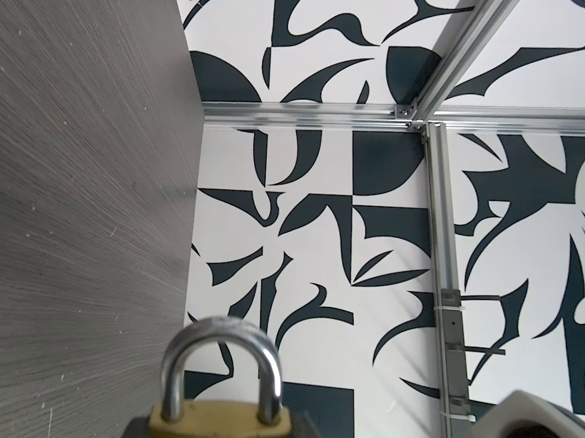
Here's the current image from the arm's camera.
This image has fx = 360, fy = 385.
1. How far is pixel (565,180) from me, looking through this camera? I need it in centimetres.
78.2
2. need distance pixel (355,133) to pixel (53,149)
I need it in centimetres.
64.9
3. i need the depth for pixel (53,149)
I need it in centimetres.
19.1
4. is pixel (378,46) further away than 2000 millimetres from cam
no
